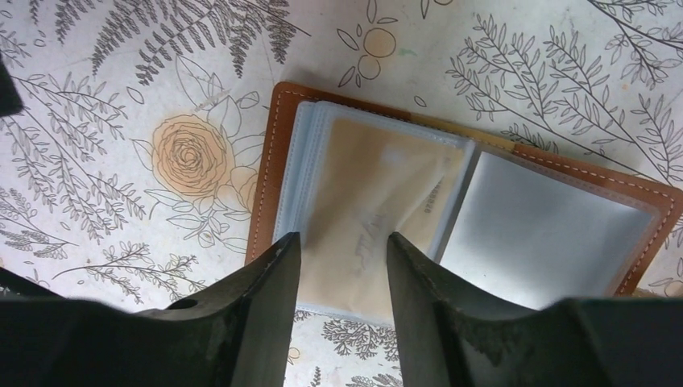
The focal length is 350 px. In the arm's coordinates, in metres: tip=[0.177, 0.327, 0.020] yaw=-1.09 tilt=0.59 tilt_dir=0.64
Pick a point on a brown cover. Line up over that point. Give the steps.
Brown cover: at (660, 195)
Where the gripper would land: (343, 240)
Offset right in the image ≈ 0.130 m
Offset up in the image ≈ 0.019 m
Image right, in the arm's axes = (cos(yaw), sin(yaw)) = (cos(-1.09), sin(-1.09)) = (0.462, -0.887)
Image up, in the arm's axes = (-sin(yaw), cos(yaw)) = (0.887, 0.462)
Move = offset right × image right + offset up × image up = 0.130 × (0.462, -0.887) + 0.019 × (0.887, 0.462) = (0.077, -0.107) m
Goal = tip + move = (0.177, 0.327) + (0.077, -0.107) = (0.254, 0.220) m
Length of the move = √(0.077² + (-0.107)²) = 0.132 m
Lined up to begin with (within 0.02 m)? 0.132 ≥ 0.02, so no
